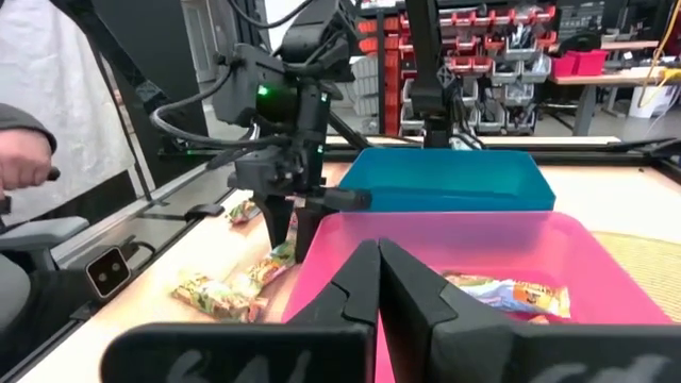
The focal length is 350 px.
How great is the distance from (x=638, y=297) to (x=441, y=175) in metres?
0.331

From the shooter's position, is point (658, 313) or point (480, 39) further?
point (480, 39)

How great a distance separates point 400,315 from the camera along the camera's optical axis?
74mm

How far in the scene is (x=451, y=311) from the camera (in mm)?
61

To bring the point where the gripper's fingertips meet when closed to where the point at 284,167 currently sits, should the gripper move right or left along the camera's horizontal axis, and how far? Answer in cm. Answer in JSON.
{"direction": "left", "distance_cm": 6.9}

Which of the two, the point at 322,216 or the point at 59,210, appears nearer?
the point at 322,216

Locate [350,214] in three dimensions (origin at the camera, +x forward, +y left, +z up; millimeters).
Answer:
(375, -9, -23)

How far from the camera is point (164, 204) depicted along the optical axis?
8.085 feet

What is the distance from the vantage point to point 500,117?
6.863ft

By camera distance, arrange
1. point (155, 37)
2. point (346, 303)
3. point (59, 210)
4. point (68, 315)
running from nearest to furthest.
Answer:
point (346, 303), point (68, 315), point (59, 210), point (155, 37)

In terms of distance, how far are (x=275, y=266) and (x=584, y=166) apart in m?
0.568

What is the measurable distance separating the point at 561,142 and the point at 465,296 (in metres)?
0.796

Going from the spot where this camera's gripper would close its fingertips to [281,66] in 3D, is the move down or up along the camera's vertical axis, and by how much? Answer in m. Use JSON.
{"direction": "up", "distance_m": 0.148}

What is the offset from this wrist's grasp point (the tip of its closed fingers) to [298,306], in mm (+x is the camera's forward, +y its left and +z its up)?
(147, 43, -67)

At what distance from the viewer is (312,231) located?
1.286 ft

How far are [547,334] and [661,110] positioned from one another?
403.9 cm

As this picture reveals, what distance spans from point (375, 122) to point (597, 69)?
1.461 m

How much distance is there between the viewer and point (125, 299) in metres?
0.372

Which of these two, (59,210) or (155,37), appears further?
(155,37)

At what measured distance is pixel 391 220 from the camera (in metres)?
0.382

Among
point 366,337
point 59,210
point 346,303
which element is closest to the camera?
point 366,337

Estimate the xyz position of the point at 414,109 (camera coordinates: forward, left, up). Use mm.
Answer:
(637, -134, 155)

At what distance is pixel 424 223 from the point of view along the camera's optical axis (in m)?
0.378

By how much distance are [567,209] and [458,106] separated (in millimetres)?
265

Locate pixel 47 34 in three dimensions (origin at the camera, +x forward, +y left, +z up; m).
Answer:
(1.786, 1.543, 0.828)

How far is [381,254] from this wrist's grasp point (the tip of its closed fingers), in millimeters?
19

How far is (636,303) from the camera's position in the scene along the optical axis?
246 millimetres
